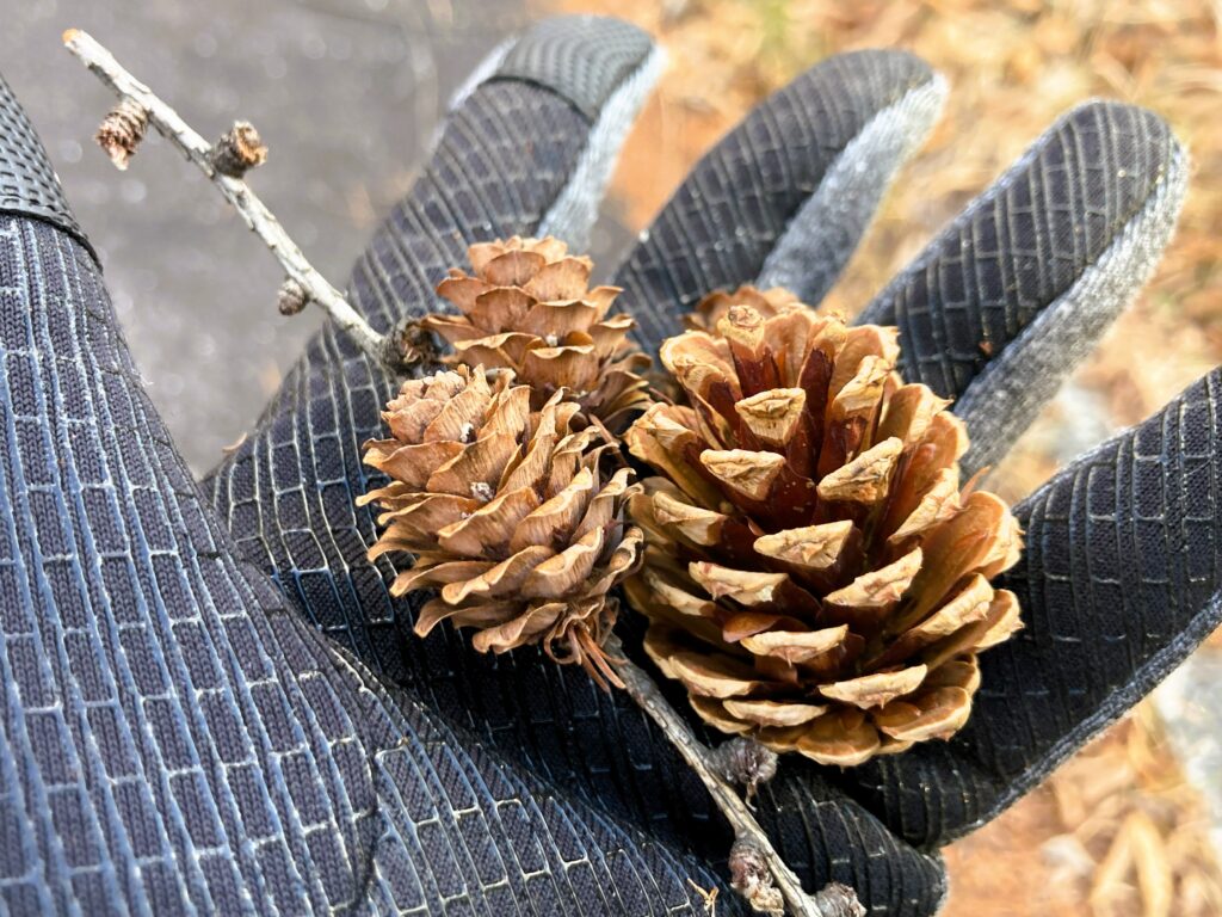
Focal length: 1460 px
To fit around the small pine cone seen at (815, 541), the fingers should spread 0.040 meters.
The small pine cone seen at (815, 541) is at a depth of 0.149 meters.
